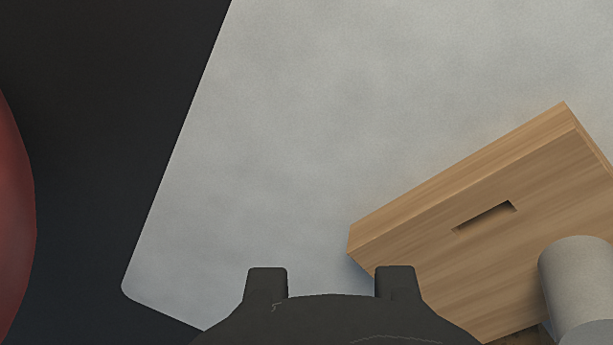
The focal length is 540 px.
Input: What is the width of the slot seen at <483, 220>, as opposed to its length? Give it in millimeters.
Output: 7
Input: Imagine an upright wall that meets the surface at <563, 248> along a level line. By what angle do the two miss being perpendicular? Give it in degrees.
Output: 90
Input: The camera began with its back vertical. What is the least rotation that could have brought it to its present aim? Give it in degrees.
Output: 53
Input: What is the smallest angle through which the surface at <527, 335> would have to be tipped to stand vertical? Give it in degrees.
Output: 0
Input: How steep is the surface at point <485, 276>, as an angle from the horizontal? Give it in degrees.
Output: 0
